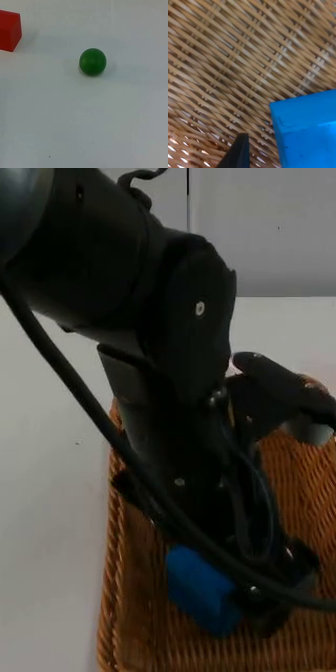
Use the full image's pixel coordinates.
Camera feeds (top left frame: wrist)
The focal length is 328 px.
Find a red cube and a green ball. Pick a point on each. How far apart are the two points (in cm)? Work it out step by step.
Red cube: pixel (3, 29), depth ≈ 54.8 cm
Green ball: pixel (93, 61), depth ≈ 51.3 cm
Difference across the image ≈ 15.5 cm
Depth difference = 54.8 - 51.3 = 3.5 cm
Total distance = √(difference across the image² + depth difference²) = √(15.5² + 3.5²) = 15.9 cm
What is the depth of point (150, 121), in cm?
47.3
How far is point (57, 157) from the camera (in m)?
0.44
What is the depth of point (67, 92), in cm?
51.4
